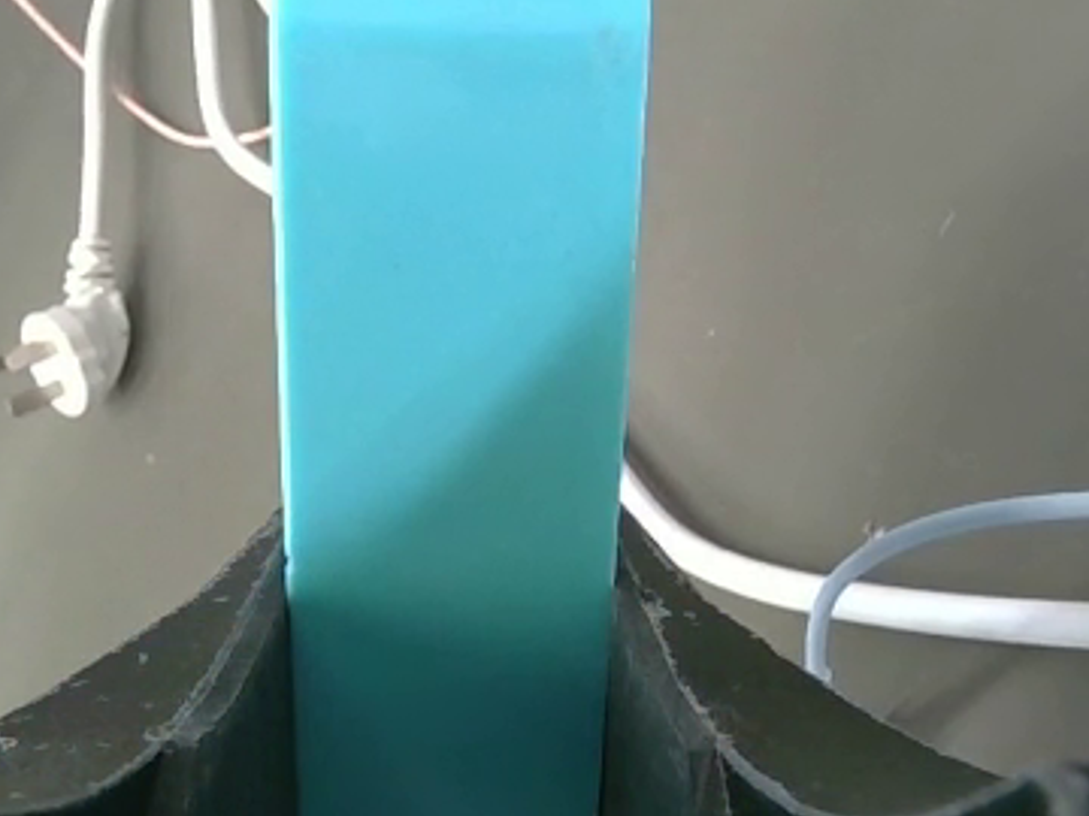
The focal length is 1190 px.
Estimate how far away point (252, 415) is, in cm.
34.3
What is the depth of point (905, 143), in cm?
21.9
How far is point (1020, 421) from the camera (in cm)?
19.7
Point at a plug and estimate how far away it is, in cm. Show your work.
Location: (71, 355)
Edges: (21, 415), (115, 285)
Size in pixels = √((115 - 21)² + (415 - 285)²) = 160 px
Actual size ≈ 5.1 cm
Distance from the camera = focal length × actual size / size in pixels = 1190 × 5.1 / 160 = 37.9 cm
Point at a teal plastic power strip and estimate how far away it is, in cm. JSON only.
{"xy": [461, 71], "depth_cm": 9.4}
